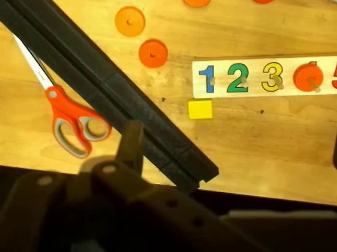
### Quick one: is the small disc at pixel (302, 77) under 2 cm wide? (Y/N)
N

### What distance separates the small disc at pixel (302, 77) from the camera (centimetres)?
46.1 cm

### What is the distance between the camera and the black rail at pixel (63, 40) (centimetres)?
45.5 cm

